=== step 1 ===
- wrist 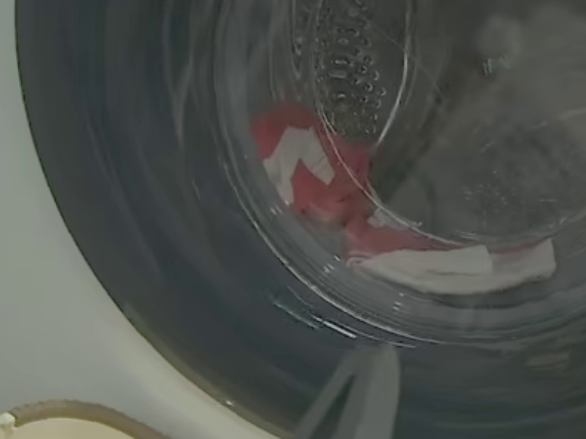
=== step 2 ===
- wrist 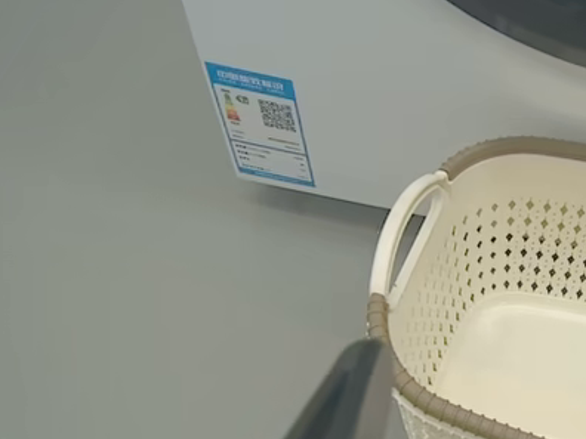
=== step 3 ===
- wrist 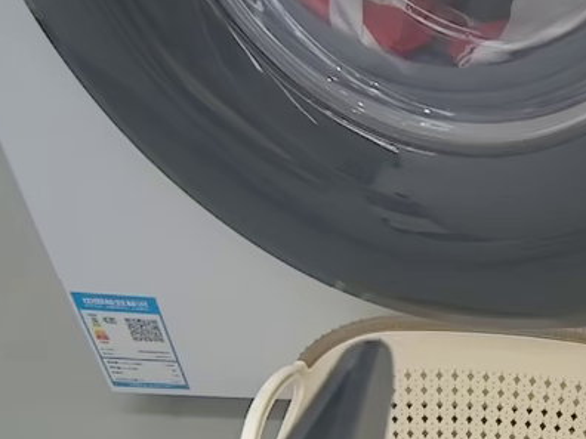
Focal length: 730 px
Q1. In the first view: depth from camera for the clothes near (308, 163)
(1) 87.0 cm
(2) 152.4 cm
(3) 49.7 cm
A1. (3)

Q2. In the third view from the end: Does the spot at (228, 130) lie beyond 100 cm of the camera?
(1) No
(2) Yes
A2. (1)

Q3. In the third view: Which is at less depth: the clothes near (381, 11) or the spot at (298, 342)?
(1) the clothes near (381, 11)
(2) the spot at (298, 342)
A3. (1)

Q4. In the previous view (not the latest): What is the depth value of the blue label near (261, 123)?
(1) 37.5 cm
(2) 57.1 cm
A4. (2)

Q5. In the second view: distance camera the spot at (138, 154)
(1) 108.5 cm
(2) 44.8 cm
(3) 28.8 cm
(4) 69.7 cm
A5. (4)

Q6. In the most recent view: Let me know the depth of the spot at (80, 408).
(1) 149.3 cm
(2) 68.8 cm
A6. (2)

